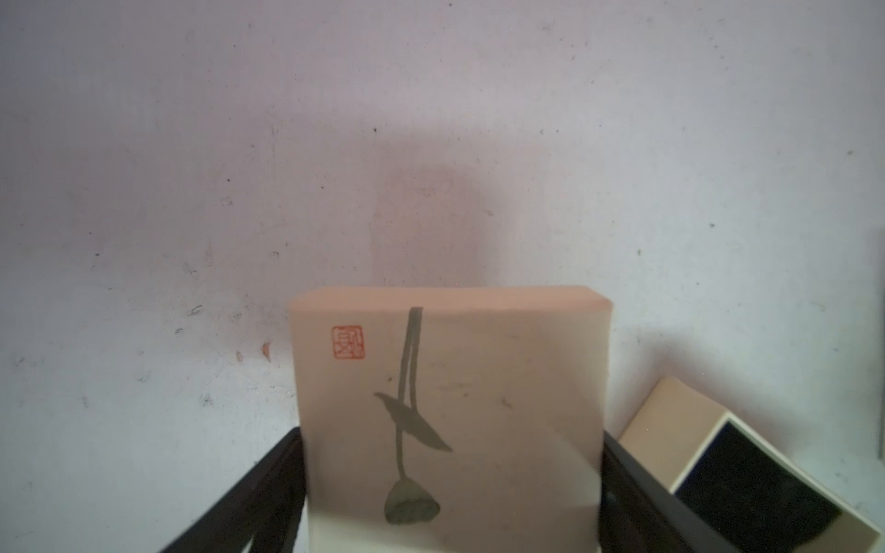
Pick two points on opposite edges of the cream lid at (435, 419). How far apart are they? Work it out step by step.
True size ≈ 8.2 cm
Edge pixels: (299, 419), (604, 419)
Size in pixels = 604 - 299 = 305 px
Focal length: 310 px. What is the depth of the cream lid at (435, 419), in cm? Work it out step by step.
Depth = focal length · true size / size in pixels = 310 · 8.2 / 305 = 8.3 cm
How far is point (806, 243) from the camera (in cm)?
13.9
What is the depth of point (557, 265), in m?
0.14
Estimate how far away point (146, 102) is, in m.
0.13
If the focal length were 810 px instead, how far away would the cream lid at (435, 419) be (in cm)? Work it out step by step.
Depth = focal length · true size / size in pixels = 810 · 8.2 / 305 = 21.8 cm
